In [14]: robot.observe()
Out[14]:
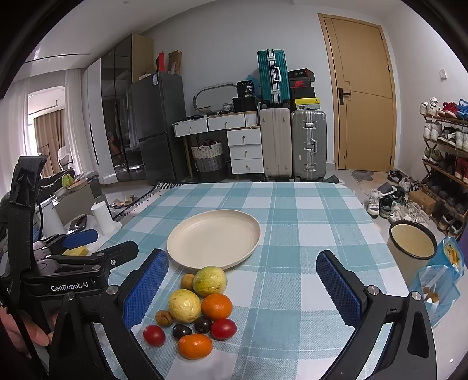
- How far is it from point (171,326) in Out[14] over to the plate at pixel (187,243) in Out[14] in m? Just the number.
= 0.190
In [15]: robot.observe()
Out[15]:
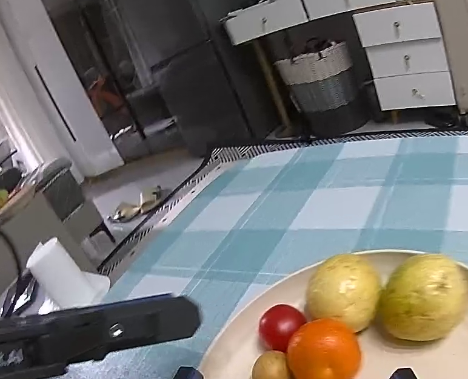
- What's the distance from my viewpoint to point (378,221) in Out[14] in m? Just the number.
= 1.051
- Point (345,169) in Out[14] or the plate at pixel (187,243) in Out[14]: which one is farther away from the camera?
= point (345,169) in Out[14]
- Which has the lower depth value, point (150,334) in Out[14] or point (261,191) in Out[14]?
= point (150,334) in Out[14]
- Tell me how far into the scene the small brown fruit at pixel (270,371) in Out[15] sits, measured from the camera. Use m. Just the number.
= 0.179
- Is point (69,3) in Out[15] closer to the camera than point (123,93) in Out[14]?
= Nope
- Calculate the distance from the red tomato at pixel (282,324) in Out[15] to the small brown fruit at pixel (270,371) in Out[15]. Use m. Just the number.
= 0.031
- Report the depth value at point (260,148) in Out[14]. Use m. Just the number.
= 1.786
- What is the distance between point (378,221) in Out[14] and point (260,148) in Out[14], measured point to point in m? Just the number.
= 1.304
